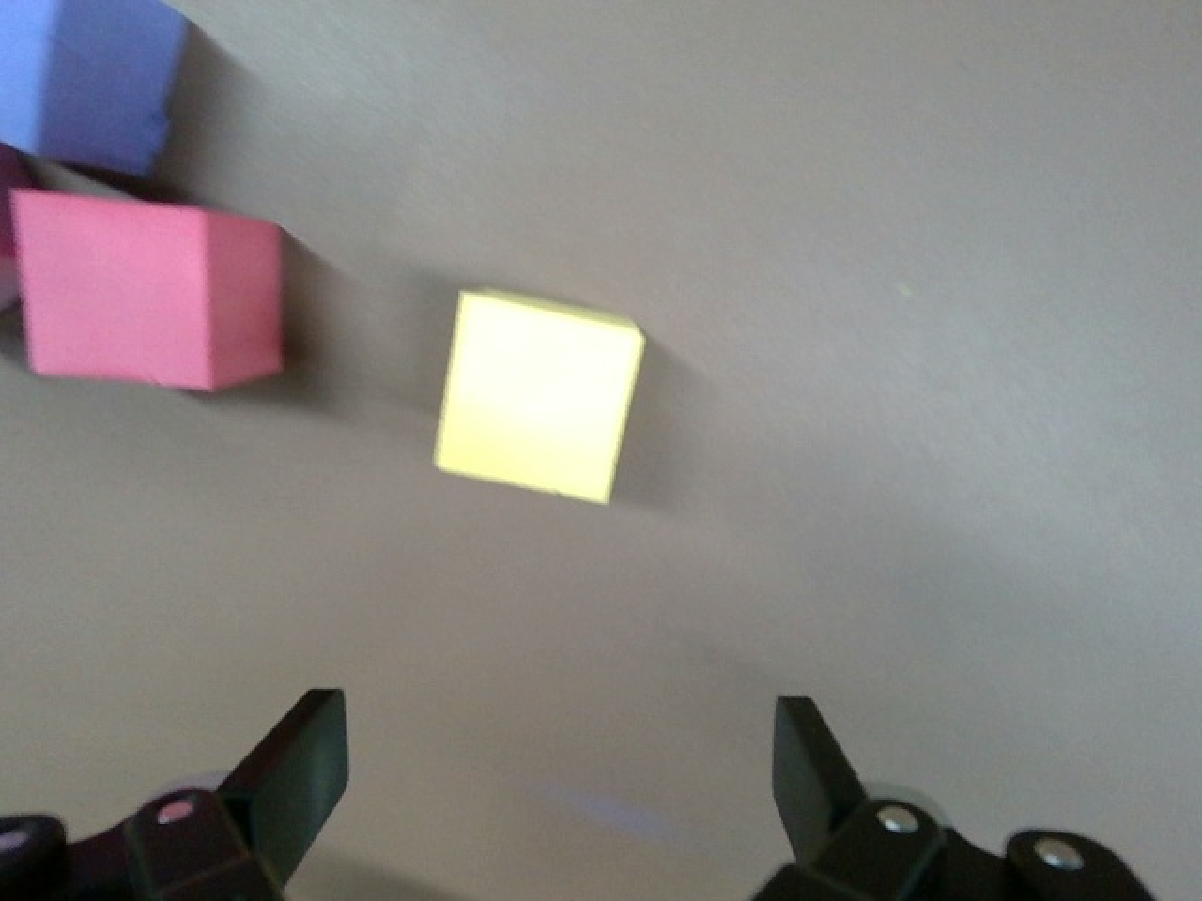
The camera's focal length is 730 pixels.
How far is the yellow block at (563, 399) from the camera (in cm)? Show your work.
True span ≈ 6.3 cm
Edge pixels: (446, 376), (630, 413)
Span in the image = √((630 − 446)² + (413 − 376)²) = 188 px
Depth = focal length × true span ÷ span in the image = 730 × 6.3 ÷ 188 = 24.5 cm
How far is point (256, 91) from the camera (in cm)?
27.8
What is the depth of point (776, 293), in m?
0.300
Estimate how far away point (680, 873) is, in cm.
37.1
